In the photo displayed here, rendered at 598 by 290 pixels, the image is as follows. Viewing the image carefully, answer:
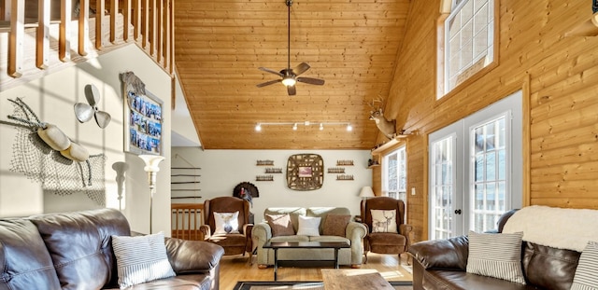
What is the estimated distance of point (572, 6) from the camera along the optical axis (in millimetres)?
2881

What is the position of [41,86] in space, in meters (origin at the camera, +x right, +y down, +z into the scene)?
(-1.76, -0.40, 2.73)

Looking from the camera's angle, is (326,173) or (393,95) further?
(326,173)

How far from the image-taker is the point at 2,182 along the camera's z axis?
237cm

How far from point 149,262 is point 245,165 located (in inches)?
251

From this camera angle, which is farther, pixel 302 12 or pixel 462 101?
pixel 302 12

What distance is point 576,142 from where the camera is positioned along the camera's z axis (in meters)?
2.83

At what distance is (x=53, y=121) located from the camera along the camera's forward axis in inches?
113

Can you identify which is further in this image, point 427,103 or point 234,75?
point 234,75

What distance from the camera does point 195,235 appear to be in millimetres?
7961

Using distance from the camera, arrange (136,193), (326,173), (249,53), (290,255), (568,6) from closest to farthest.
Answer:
1. (568,6)
2. (136,193)
3. (290,255)
4. (249,53)
5. (326,173)

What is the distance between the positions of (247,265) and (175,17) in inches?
159

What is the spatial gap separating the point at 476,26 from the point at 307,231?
11.9ft

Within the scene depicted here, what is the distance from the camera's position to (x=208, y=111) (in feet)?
26.8

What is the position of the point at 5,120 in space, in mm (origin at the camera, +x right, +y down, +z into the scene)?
(-1762, -146, 2393)

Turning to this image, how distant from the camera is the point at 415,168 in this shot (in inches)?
252

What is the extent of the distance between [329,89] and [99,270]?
5.68m

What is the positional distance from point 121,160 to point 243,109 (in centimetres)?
437

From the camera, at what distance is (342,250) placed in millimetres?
5648

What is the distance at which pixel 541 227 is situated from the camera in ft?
9.18

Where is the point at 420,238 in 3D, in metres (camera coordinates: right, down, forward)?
(1.84, 1.41, 6.01)

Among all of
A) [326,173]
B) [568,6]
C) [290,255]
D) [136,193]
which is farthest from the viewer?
[326,173]

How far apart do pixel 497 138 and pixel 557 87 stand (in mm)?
962
